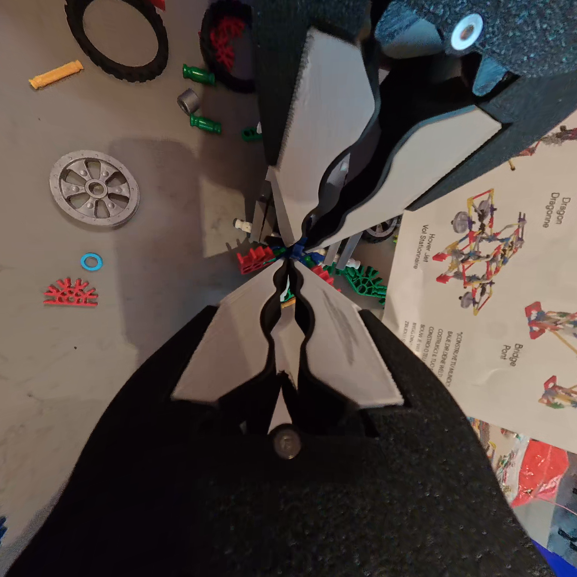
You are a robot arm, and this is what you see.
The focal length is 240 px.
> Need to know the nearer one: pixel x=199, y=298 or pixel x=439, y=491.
Depth-wise, of pixel x=199, y=298 and pixel x=439, y=491, the nearer is pixel x=439, y=491.
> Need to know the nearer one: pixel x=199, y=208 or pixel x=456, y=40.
Depth-wise, of pixel x=199, y=208 and pixel x=456, y=40, the nearer is pixel x=456, y=40.
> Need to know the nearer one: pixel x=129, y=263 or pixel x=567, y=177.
Depth-wise, of pixel x=129, y=263 and pixel x=567, y=177, the nearer is pixel x=567, y=177.
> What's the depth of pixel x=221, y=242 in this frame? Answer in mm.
Pixel x=221, y=242 sits 163 mm from the camera.
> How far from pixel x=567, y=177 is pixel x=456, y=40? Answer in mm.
As the crow flies, pixel x=456, y=40 to pixel x=567, y=177 is 81 mm.
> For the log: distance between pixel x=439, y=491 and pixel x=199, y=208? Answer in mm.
Measured in 3D, the distance from pixel x=439, y=491 to pixel x=199, y=208 is 166 mm.
